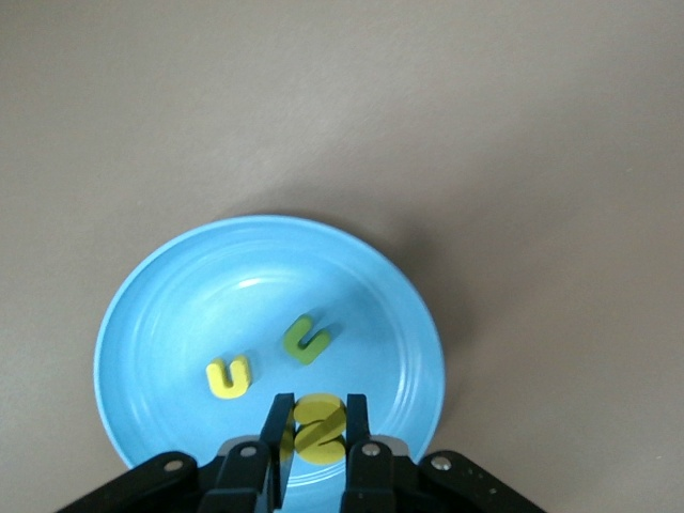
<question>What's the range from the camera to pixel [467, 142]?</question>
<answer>23.3 cm</answer>
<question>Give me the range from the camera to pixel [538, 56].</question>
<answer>22.5 cm</answer>
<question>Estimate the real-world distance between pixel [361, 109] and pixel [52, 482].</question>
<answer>30.3 cm</answer>
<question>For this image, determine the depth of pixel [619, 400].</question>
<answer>26.8 cm</answer>
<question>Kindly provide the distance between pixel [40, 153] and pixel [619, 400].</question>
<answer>38.0 cm</answer>
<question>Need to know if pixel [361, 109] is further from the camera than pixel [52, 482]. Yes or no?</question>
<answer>No</answer>
